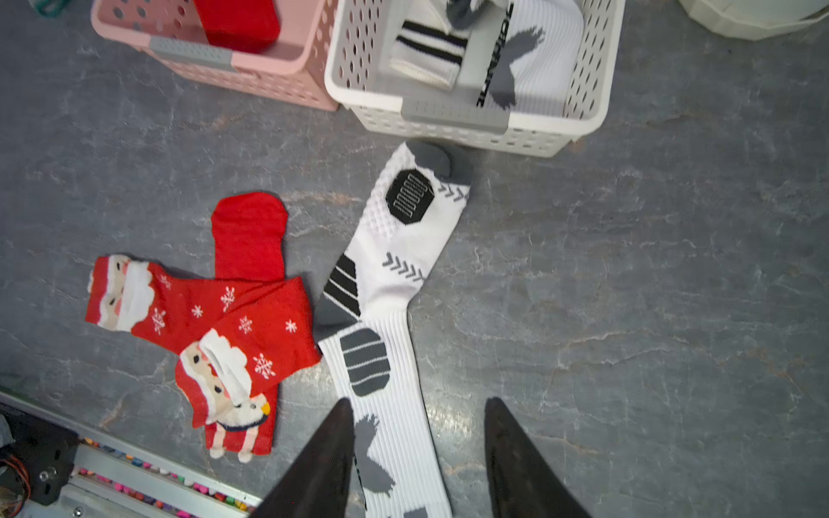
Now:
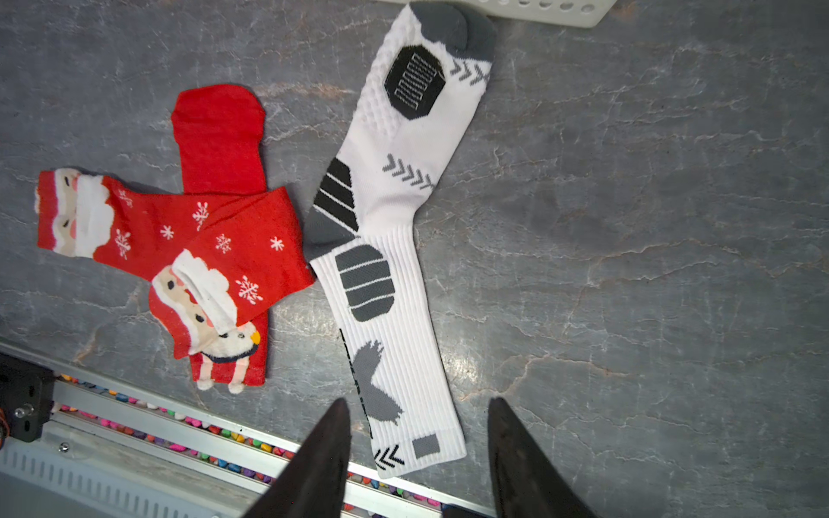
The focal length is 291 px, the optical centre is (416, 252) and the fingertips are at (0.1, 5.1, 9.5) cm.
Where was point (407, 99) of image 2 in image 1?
[404, 209]
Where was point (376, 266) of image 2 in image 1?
[375, 347]
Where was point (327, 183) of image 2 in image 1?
[336, 274]
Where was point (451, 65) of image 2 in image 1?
[438, 185]
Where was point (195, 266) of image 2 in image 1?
[220, 343]
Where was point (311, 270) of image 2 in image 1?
[318, 350]
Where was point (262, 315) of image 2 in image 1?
[273, 388]
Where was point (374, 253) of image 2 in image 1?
[373, 336]
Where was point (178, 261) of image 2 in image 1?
[205, 339]
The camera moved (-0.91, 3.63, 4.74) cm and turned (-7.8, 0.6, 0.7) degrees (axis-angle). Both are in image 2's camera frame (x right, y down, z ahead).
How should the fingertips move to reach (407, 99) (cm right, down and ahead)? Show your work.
In image 1: (404, 209)
Lens distortion: small, but non-square pixels can throw off triangulation
Depth by eye ≈ 23.7 cm
Right of the camera ≈ -0.7 cm
Down from the camera ≈ -11.6 cm
Offset = (right, down, depth) - fingertips = (-0.7, -11.6, 23.7) - (0.1, 5.1, 9.5) = (-0.8, -16.7, 14.2) cm
Between the fingers? no
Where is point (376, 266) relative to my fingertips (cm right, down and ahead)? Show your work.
In image 1: (375, 347)
Lens distortion: small, but non-square pixels can throw off triangulation
Depth by eye ≈ 24.6 cm
Right of the camera = (x - centre x) * depth / focal length = (376 - 416) * 24.6 / 291 = -3.4 cm
Down from the camera = (y - centre y) * depth / focal length = (266 - 252) * 24.6 / 291 = 1.2 cm
Offset = (right, down, depth) - fingertips = (-3.4, 1.2, 24.6) - (0.1, 5.1, 9.5) = (-3.5, -3.9, 15.1) cm
Between the fingers? no
